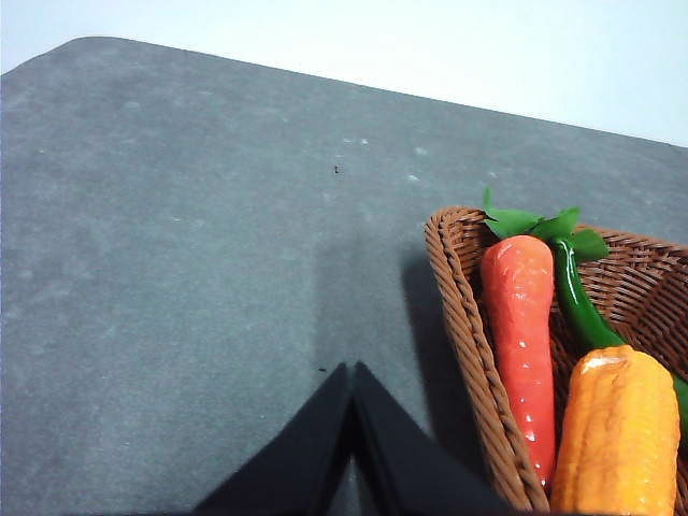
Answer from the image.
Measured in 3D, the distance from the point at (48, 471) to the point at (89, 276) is 0.126 m.
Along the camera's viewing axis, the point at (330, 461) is 0.082 m out.
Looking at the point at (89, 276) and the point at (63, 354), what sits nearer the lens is the point at (63, 354).
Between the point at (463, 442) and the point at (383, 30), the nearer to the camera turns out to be the point at (463, 442).
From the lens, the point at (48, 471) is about 0.200 m away.
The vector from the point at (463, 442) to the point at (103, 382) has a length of 0.182 m.
